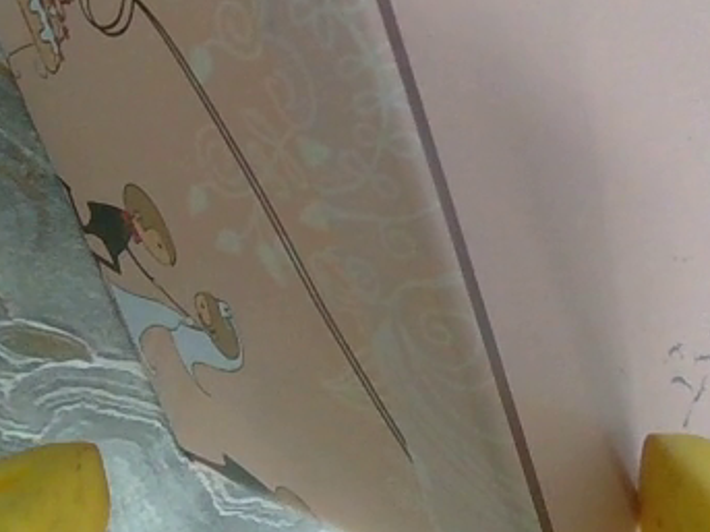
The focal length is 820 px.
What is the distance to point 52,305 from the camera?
0.446 ft

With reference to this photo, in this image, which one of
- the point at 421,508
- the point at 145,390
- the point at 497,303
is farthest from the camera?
the point at 145,390

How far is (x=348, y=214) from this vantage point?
0.08m

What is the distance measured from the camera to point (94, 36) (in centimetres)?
10.4

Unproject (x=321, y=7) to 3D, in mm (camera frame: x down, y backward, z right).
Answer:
(-23, -71, -3)

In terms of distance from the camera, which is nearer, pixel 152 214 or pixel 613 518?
pixel 613 518

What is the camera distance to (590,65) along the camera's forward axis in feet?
0.30

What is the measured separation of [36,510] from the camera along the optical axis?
7.8cm

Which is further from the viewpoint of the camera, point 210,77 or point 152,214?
point 152,214

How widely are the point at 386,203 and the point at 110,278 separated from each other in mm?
76

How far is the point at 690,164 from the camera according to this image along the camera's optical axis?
0.11 meters

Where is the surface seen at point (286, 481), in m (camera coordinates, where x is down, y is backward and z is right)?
(0.033, -0.129, -0.011)

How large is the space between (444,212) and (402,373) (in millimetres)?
20

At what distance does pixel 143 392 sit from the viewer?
5.84 inches

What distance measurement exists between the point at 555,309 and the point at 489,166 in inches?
0.71

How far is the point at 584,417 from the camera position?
91 mm

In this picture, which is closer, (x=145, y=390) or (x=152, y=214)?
(x=152, y=214)

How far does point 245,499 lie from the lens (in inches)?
6.48

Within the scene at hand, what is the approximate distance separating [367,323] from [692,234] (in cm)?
4.7

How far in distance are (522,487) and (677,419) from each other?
30 millimetres

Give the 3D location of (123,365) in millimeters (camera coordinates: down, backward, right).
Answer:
(17, -145, -41)

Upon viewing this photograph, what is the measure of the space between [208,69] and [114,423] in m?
0.08

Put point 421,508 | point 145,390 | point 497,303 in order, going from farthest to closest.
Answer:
point 145,390
point 421,508
point 497,303
